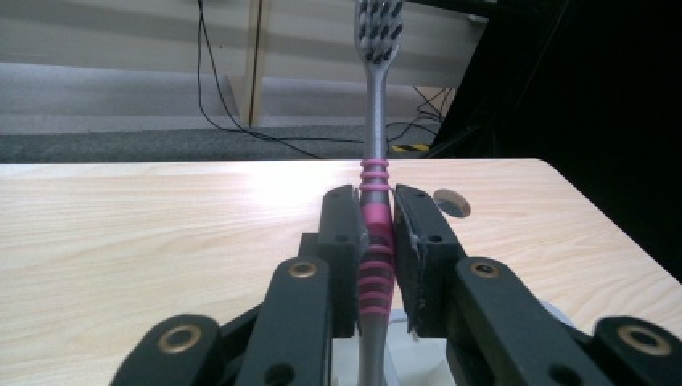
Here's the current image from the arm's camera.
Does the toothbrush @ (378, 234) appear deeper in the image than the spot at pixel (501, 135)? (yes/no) No.
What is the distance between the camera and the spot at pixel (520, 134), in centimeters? The spot at pixel (520, 134) sits about 129.7 cm away.
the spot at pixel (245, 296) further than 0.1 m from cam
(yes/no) Yes.
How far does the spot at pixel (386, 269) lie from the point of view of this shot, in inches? 3.7 in from the camera.
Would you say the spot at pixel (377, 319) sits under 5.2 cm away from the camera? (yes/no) No.
